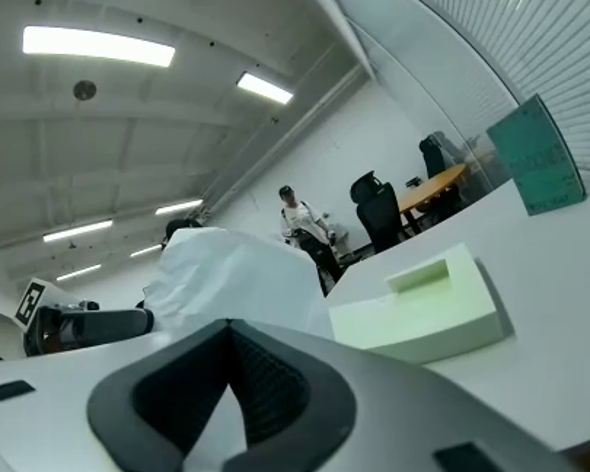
please estimate depth for the surface at (53, 150)
Roughly is fine. Don't use digits.
six feet
how far away is the surface at (213, 98) from the camera in this shot
Roughly is fine. Don't use digits.
ten feet
depth of the surface at (38, 126)
Roughly is fine. Don't use digits.
four feet
How far off is the surface at (213, 98) from the surface at (38, 126)? Roughly is fine. Don't use digits.
nine feet
